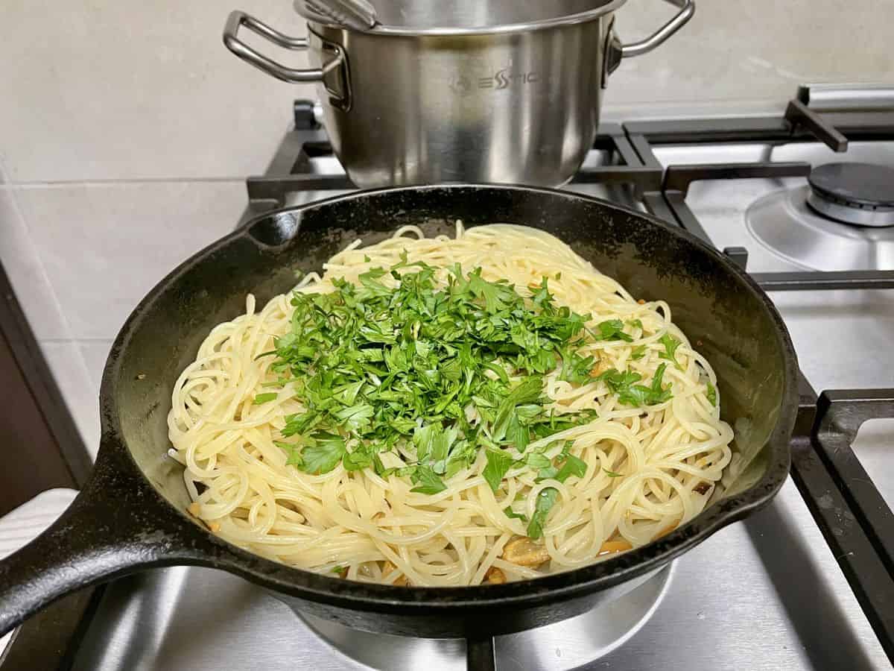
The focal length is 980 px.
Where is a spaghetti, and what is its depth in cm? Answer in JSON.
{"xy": [468, 509], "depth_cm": 38.9}
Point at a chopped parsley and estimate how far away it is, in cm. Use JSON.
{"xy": [436, 376], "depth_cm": 42.1}
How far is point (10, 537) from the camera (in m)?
0.521
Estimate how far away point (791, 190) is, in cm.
58.7
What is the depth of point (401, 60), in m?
0.462
